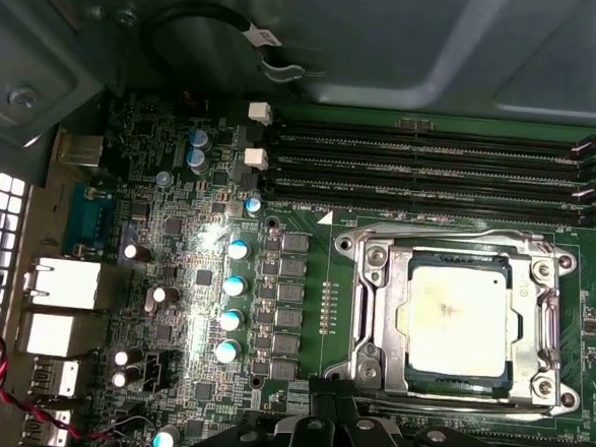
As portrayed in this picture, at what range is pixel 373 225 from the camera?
174 millimetres

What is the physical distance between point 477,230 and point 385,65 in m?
0.079

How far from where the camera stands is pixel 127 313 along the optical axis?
6.68 inches

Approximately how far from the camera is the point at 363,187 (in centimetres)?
17.7

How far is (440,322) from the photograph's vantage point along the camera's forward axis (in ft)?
0.523

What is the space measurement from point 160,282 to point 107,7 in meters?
0.104

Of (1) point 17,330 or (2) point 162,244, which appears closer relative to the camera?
(1) point 17,330

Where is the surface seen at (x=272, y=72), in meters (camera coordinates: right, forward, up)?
(-0.010, 0.165, 0.062)

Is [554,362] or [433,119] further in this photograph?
[433,119]

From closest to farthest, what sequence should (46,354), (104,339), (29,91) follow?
(29,91)
(46,354)
(104,339)

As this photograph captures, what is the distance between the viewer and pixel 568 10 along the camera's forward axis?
117 millimetres

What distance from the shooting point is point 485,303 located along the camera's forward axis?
160mm

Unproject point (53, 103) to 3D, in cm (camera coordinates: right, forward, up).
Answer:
(-7.6, 12.4, 3.7)

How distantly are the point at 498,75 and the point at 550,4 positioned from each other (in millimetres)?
38

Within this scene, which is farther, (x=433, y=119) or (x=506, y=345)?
(x=433, y=119)

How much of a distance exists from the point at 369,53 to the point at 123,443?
18.1 cm

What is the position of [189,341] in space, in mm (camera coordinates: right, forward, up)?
(-45, 167, -49)

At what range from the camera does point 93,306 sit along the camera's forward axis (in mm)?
143

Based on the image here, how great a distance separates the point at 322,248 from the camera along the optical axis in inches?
6.82

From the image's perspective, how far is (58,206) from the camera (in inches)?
6.19

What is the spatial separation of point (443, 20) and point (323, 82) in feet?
0.192

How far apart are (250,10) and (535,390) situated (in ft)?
0.578

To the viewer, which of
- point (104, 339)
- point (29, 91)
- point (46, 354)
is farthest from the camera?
point (104, 339)
